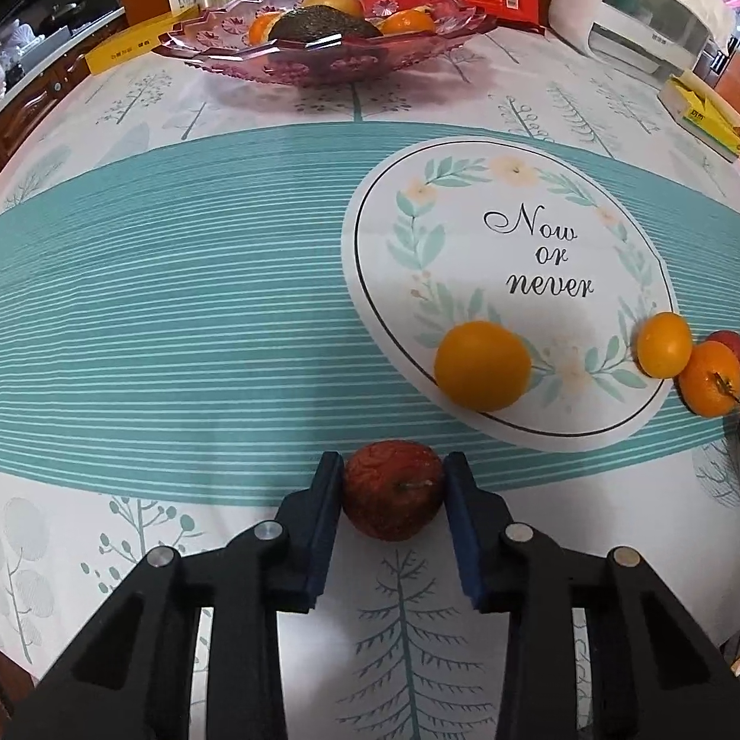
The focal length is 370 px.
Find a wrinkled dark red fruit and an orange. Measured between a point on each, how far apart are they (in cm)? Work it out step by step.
Wrinkled dark red fruit: at (391, 479), depth ≈ 10.2 cm
Orange: at (483, 364), depth ≈ 11.9 cm
Gap in the image plane ≈ 4.6 cm
Depth gap = 11.9 - 10.2 = 1.7 cm
Total distance = √(gap in the image plane² + depth gap²) = √(4.6² + 1.7²) = 4.9 cm
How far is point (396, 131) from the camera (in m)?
0.202
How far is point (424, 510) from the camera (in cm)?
10.3
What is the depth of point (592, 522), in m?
0.128
